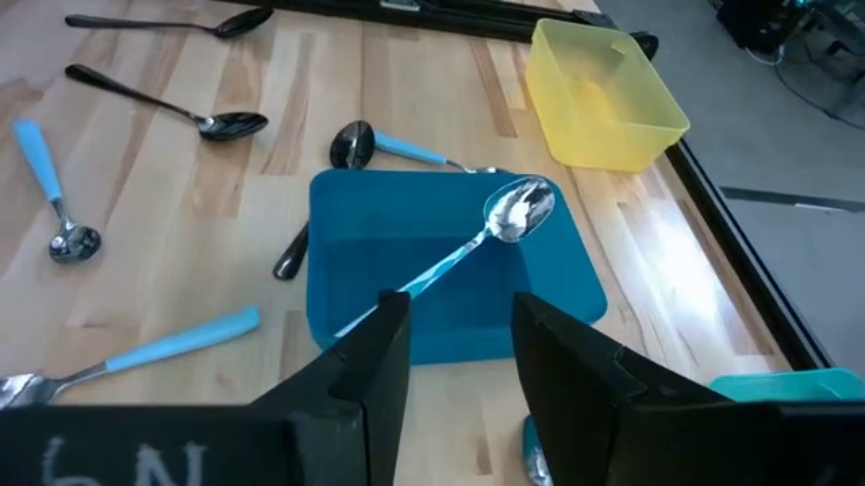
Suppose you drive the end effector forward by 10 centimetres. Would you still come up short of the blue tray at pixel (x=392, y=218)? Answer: Yes.
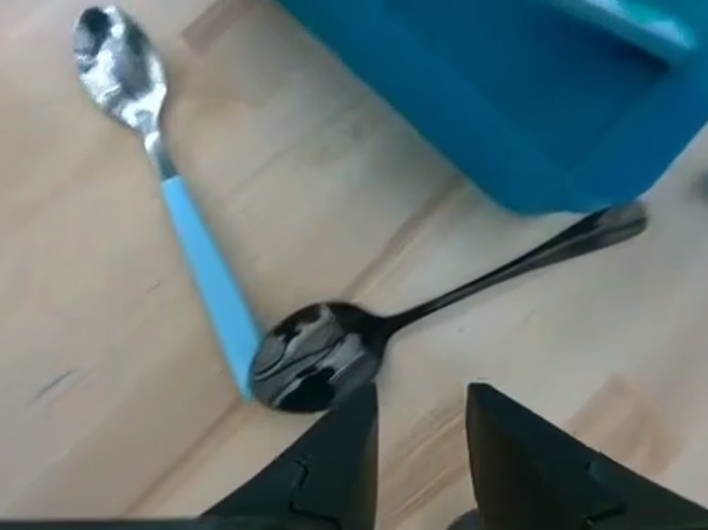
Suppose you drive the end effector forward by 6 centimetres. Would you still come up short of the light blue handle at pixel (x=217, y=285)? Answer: Yes.
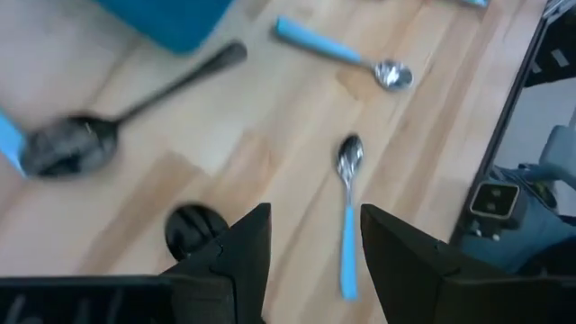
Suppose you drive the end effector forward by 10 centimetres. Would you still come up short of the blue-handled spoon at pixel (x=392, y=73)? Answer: Yes.
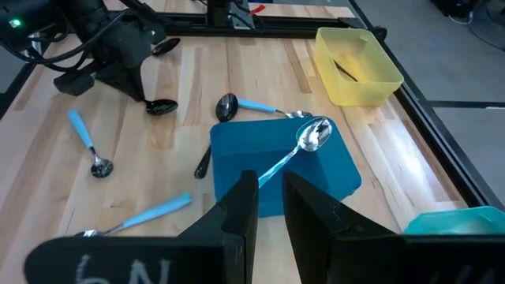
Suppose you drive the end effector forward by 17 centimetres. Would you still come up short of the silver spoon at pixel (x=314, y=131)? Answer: Yes.
